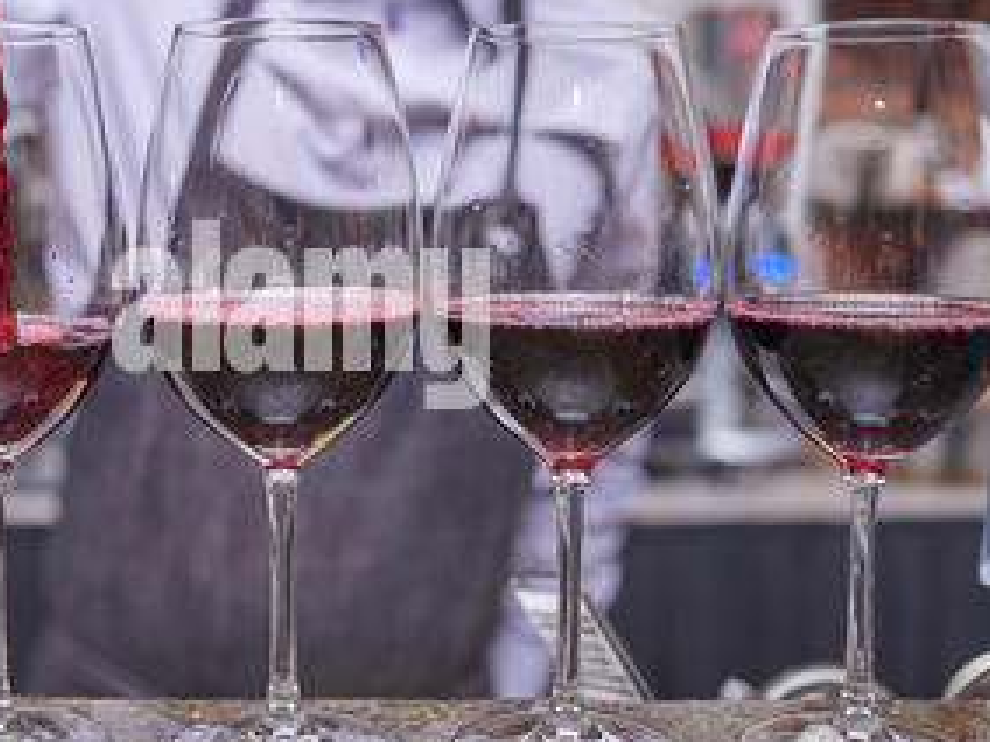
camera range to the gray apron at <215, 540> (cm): 130.1
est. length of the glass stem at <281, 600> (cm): 8.3
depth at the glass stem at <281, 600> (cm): 72.0
